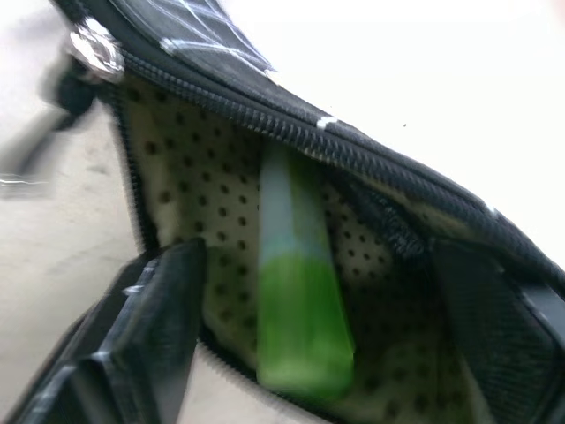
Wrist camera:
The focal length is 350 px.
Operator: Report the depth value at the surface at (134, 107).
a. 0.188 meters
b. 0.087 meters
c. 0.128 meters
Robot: b
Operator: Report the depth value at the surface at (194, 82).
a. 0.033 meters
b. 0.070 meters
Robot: b
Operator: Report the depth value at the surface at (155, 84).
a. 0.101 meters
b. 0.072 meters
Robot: b
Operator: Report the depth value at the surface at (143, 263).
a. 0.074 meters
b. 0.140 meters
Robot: a
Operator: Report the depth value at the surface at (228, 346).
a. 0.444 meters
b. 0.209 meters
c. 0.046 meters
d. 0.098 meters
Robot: d
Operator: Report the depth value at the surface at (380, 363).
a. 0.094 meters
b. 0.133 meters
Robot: a
